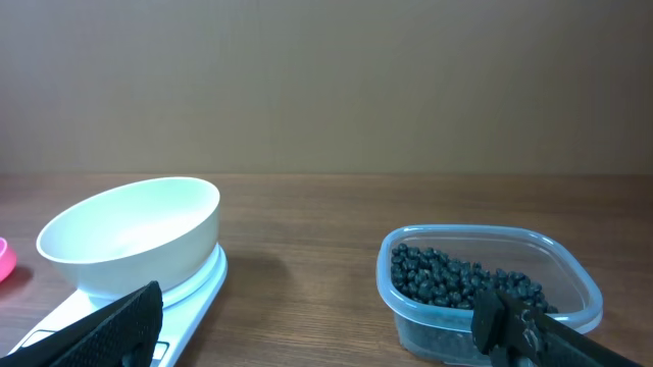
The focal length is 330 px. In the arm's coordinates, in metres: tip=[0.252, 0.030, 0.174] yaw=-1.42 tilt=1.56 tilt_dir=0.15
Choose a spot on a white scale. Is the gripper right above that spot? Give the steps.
White scale: at (189, 299)
Where the gripper would land: below the image
Gap right in the image ≈ -0.145 m
Gap up in the image ≈ 0.174 m
Image right, in the arm's axes = (cos(yaw), sin(yaw)) = (cos(-1.42), sin(-1.42)) = (0.150, -0.989)
Image up, in the arm's axes = (-sin(yaw), cos(yaw)) = (0.989, 0.150)
Move = gap right × image right + gap up × image up = -0.145 × (0.150, -0.989) + 0.174 × (0.989, 0.150) = (0.150, 0.170) m
Goal = tip + move = (0.252, 0.030) + (0.150, 0.170) = (0.402, 0.200) m
Length of the move = √(0.150² + 0.170²) = 0.227 m
Lined up (within 0.02 m)? 0.227 ≥ 0.02, so no
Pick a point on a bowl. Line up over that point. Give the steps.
Bowl: at (133, 238)
Where the gripper would land: below the image
Gap right in the image ≈ -0.237 m
Gap up in the image ≈ 0.252 m
Image right, in the arm's axes = (cos(yaw), sin(yaw)) = (cos(-1.42), sin(-1.42)) = (0.150, -0.989)
Image up, in the arm's axes = (-sin(yaw), cos(yaw)) = (0.989, 0.150)
Move = gap right × image right + gap up × image up = -0.237 × (0.150, -0.989) + 0.252 × (0.989, 0.150) = (0.214, 0.272) m
Goal = tip + move = (0.252, 0.030) + (0.214, 0.272) = (0.466, 0.302) m
Length of the move = √(0.214² + 0.272²) = 0.346 m
Lined up before the move (within 0.02 m)? 0.346 ≥ 0.02, so no
